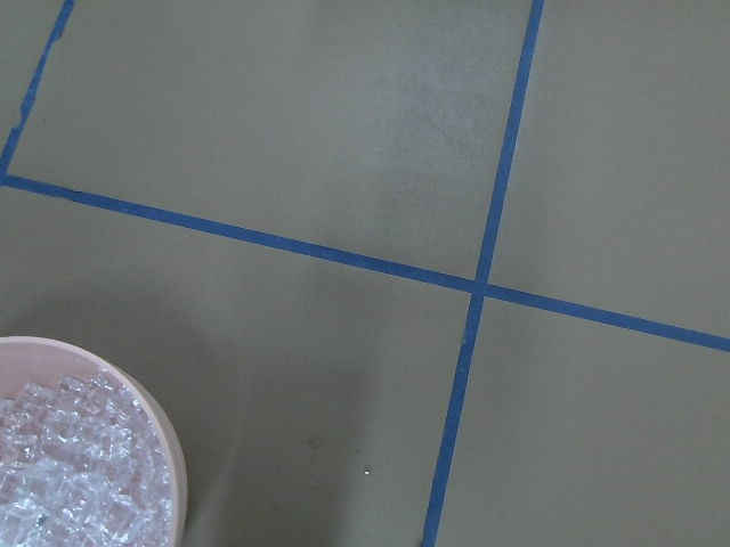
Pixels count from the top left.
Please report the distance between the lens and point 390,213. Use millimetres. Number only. 424
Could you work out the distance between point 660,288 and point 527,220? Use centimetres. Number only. 11.4
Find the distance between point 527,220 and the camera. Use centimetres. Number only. 42.2
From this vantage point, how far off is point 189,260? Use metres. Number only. 0.419
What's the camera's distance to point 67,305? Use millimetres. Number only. 413
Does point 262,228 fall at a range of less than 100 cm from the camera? yes
